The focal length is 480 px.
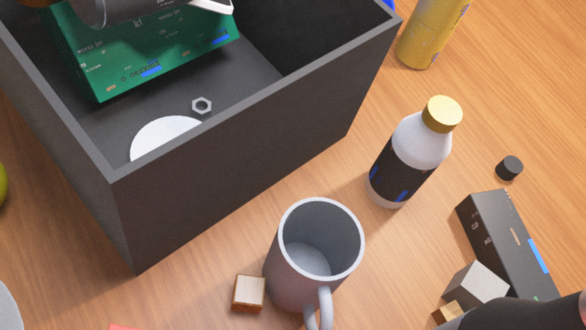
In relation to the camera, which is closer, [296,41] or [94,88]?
[94,88]

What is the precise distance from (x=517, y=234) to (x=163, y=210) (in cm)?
33.6

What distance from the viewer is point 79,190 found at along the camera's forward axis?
1.351 feet

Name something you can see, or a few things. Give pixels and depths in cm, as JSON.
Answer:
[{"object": "nut", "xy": [201, 103], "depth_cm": 51.1}, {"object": "cube", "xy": [248, 293], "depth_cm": 40.1}, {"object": "box", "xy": [132, 45], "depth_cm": 45.5}, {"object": "block", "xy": [447, 313], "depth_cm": 43.1}]

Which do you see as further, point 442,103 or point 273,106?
point 442,103

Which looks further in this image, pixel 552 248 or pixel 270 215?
pixel 552 248

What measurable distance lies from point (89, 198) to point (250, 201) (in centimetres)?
14.9

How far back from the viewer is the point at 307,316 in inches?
15.73

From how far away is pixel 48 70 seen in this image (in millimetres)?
502

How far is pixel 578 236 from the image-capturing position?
52.4 centimetres

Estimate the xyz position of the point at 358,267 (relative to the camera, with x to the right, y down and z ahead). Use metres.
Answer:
(0.062, 0.097, 0.458)

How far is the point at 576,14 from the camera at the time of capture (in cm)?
73.4

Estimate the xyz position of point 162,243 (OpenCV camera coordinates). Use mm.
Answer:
(-107, 65, 398)

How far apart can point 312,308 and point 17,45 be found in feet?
0.951

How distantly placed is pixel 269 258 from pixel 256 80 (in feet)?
0.759

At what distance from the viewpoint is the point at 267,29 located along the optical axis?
1.753ft

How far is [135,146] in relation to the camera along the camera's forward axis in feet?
1.546

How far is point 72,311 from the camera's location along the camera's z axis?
1.287ft
